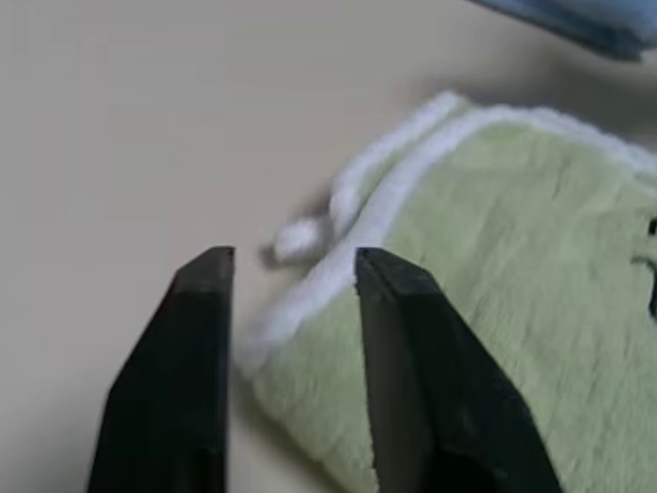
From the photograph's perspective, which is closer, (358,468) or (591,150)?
(358,468)

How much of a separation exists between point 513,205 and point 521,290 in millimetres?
35

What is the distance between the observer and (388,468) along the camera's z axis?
0.10m

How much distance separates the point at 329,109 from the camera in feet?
1.02

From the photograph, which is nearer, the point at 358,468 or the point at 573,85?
the point at 358,468

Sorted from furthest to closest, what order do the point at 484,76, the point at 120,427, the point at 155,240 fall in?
the point at 484,76
the point at 155,240
the point at 120,427

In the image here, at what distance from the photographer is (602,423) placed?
0.613 ft

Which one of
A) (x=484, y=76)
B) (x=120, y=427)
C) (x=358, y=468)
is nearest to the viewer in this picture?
(x=120, y=427)

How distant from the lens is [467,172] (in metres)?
0.24

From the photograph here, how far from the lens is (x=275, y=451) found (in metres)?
0.19

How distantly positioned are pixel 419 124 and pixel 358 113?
0.188ft

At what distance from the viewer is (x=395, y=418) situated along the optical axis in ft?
0.32

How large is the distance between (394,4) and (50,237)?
0.819ft

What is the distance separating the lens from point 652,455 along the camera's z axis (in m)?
0.18

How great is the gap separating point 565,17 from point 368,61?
5.11 inches

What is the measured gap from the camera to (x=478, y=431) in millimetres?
83

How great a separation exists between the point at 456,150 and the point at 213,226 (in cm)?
8.6

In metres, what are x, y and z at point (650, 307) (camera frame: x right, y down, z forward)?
(0.085, 0.016, 0.209)

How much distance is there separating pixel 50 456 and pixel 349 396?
0.08 meters

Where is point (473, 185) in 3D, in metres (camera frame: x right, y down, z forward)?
(0.045, -0.020, 0.240)

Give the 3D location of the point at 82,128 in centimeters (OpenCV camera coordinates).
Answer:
(-9.3, -4.4, 26.5)

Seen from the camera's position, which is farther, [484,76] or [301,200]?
[484,76]

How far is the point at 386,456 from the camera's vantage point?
0.10 metres
